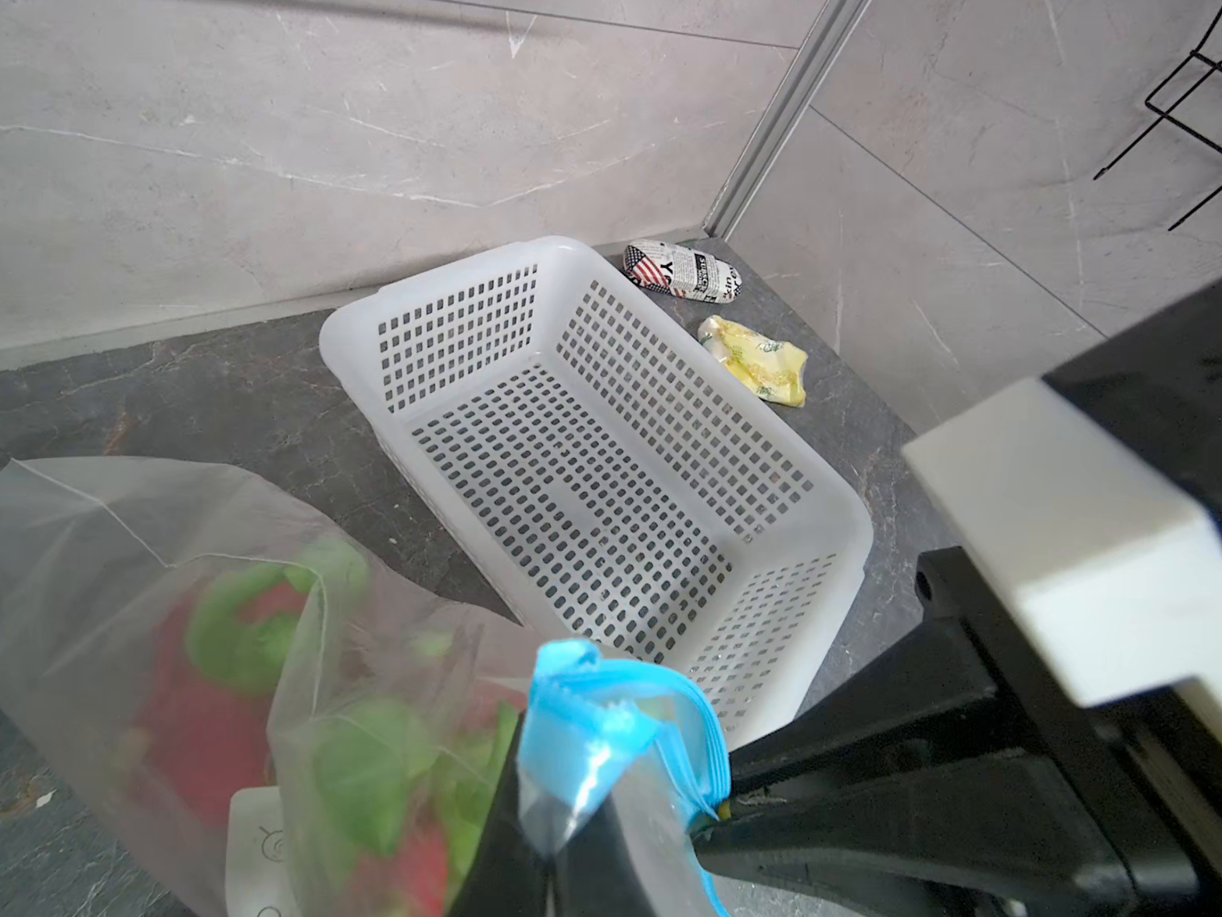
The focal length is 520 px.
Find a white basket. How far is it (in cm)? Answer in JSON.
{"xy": [654, 521], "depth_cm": 45.0}
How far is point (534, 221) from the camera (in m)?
0.62
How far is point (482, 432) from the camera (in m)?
0.45
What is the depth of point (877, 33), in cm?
64.2
